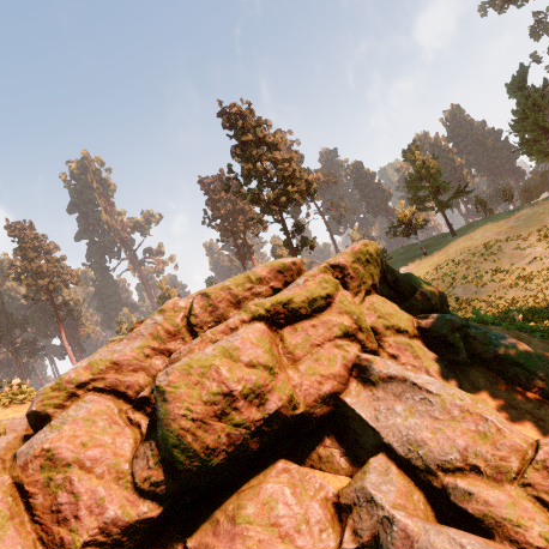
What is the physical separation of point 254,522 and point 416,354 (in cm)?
431

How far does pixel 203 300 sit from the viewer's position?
7.38m

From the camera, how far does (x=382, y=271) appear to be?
951cm

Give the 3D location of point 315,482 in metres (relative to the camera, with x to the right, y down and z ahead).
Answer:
(0.66, 3.25, 5.68)

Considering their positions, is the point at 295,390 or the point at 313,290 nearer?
the point at 295,390

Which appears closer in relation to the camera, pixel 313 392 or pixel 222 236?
pixel 313 392

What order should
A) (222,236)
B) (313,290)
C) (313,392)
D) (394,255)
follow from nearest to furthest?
(313,392)
(313,290)
(394,255)
(222,236)

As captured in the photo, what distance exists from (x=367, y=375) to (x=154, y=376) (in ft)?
12.0

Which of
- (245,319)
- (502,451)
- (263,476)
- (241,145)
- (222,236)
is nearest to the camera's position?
(502,451)

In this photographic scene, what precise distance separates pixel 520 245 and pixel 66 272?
75691 millimetres

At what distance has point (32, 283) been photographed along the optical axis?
2875 inches

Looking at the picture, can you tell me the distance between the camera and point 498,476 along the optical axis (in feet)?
14.4

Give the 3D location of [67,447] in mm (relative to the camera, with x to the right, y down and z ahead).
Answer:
(-2897, 2488, 5628)

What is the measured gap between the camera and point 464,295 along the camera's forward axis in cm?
2812

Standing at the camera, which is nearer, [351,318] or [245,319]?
[245,319]

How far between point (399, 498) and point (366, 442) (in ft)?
3.72

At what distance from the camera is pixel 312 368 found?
252 inches

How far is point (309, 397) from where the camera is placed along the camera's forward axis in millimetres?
6084

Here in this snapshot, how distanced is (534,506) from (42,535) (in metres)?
6.20

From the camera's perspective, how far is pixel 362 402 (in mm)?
6193

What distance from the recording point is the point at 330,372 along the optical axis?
641cm

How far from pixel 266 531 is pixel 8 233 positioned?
3385 inches

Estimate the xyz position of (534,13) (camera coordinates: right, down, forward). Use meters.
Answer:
(43.88, -43.57, 63.63)
